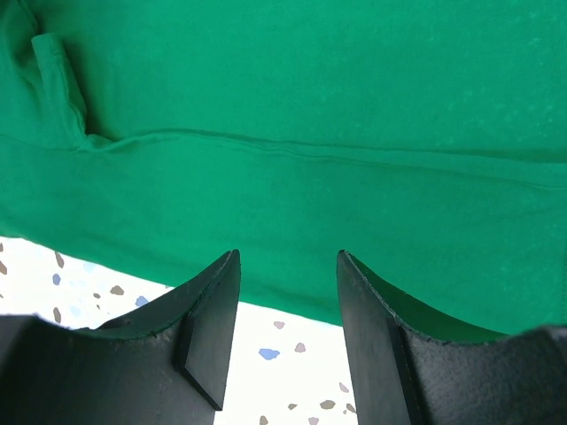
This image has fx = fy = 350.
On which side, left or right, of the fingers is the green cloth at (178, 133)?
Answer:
Left
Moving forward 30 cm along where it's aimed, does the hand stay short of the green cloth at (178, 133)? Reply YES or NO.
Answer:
NO
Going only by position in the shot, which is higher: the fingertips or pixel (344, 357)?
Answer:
The fingertips
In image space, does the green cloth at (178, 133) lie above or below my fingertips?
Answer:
Above
